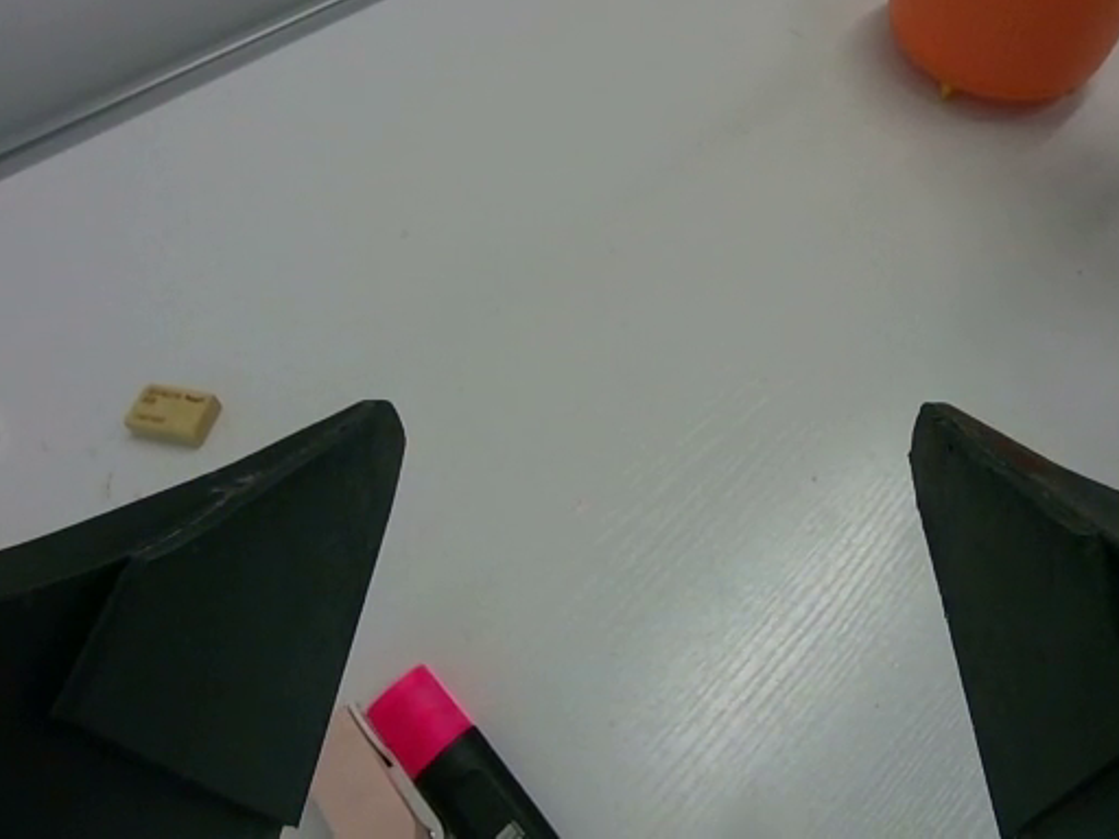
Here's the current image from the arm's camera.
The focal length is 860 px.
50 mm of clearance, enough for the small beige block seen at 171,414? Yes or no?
yes
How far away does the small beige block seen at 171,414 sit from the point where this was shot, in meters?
0.38
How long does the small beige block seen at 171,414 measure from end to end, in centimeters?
4
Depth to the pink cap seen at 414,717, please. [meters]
0.31
